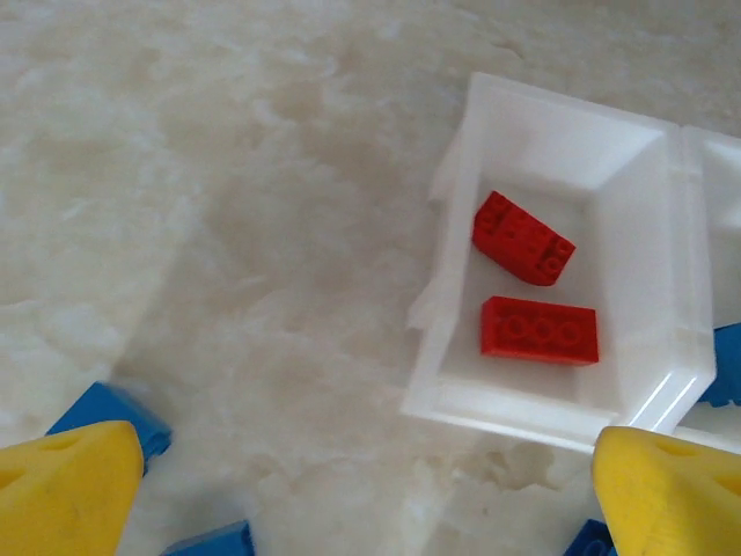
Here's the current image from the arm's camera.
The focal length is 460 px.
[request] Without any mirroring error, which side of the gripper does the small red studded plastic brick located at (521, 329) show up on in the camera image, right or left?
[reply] right
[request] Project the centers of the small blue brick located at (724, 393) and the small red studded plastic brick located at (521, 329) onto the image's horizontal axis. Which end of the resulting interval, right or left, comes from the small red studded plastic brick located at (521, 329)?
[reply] left
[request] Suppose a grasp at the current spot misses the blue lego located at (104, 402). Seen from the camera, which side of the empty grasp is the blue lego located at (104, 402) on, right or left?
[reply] left
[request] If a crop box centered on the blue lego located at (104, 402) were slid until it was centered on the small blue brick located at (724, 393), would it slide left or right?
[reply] right
